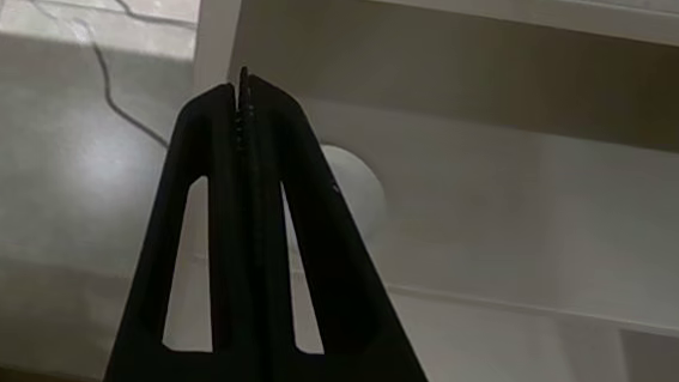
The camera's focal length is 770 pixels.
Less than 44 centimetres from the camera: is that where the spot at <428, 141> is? no
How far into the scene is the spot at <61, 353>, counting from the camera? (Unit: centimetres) around 99.4 centimetres
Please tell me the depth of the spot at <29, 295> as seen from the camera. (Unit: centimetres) around 100.7 centimetres
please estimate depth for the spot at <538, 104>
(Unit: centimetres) around 67.4 centimetres
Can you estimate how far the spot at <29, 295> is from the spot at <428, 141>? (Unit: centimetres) around 64.1 centimetres
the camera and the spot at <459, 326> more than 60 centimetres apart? yes
